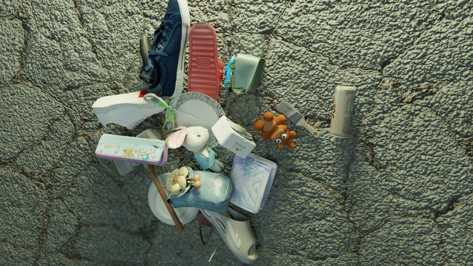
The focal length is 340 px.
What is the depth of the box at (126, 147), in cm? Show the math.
Edges: (97, 145), (167, 153)
True span parallel to the image plane ≈ 20.6 cm
Span in pixels = √((167 − 97)² + (153 − 145)²) = 70 px
Depth = focal length × true span ÷ span in pixels = 340 × 20.6 ÷ 70 = 100.1 cm
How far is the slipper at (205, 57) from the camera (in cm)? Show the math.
Edges: (206, 23), (204, 93)
True span parallel to the image plane ≈ 20.3 cm
Span in pixels = √((206 − 204)² + (93 − 23)²) = 70 px
Depth = focal length × true span ÷ span in pixels = 340 × 20.3 ÷ 70 = 98.6 cm
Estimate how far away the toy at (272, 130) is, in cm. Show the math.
Edges: (263, 114), (295, 146)
True span parallel to the image plane ≈ 12.6 cm
Span in pixels = √((295 − 263)² + (146 − 114)²) = 45 px
Depth = focal length × true span ÷ span in pixels = 340 × 12.6 ÷ 45 = 95.2 cm
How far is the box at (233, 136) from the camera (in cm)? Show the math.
Edges: (213, 125), (252, 149)
True span parallel to the image plane ≈ 13.0 cm
Span in pixels = √((252 − 213)² + (149 − 125)²) = 46 px
Depth = focal length × true span ÷ span in pixels = 340 × 13.0 ÷ 46 = 96.1 cm
